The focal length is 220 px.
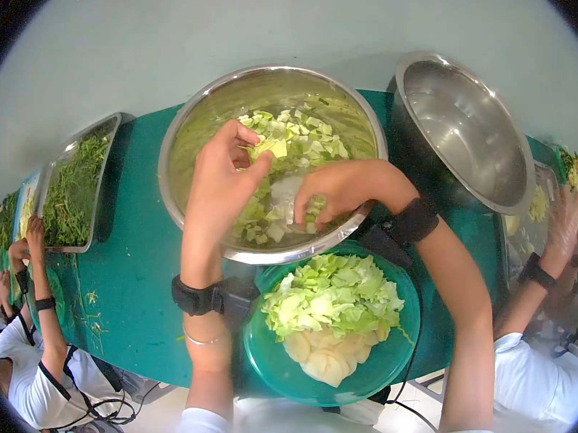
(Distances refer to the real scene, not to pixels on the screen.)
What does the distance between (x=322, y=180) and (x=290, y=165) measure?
0.120m

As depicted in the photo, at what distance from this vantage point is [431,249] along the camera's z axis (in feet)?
0.636

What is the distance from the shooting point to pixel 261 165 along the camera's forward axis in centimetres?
21.2

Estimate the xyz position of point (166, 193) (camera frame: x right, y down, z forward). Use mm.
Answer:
(-157, -31, 253)

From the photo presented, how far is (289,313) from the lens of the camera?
0.819 ft

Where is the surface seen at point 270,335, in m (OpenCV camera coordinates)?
(-0.031, 0.188, 0.316)

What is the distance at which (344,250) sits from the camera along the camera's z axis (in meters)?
0.270

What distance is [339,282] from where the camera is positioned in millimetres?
267

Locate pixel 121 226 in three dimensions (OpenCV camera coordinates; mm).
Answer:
(-362, 14, 382)

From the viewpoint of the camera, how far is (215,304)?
21.7cm

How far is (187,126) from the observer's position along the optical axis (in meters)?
0.279

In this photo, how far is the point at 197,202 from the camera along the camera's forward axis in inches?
7.34

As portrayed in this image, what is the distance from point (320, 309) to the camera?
249mm

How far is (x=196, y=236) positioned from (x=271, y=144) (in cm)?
12.3

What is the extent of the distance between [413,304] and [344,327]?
102 mm
